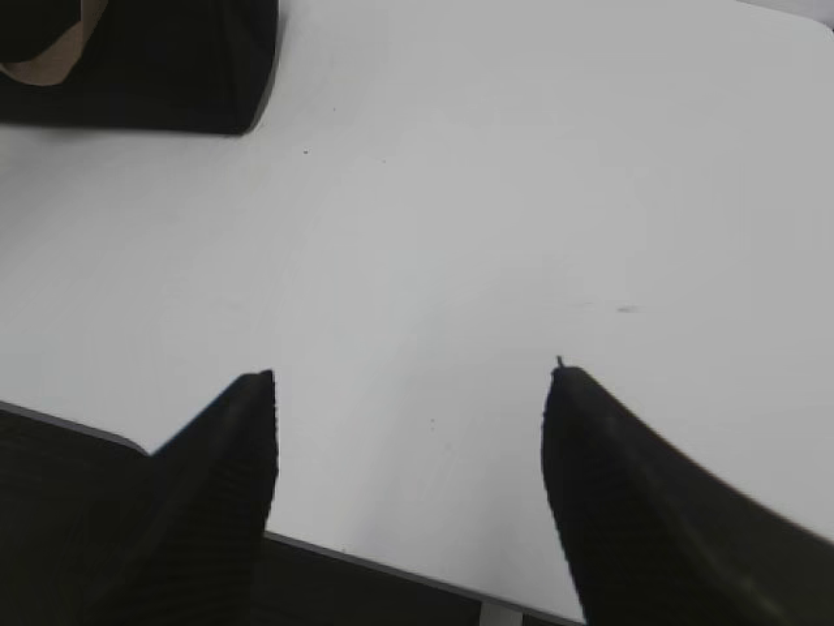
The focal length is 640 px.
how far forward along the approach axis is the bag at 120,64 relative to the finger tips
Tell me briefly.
About 33.1 cm along the axis.
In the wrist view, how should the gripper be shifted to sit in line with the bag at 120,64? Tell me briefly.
17.7 cm left and 3.4 cm up, then it's aligned.
